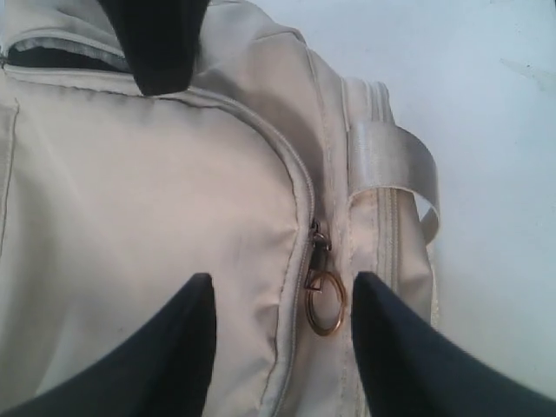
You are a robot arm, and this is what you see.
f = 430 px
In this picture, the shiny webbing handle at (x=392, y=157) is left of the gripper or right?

Right

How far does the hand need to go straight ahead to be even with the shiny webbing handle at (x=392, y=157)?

9.5 centimetres

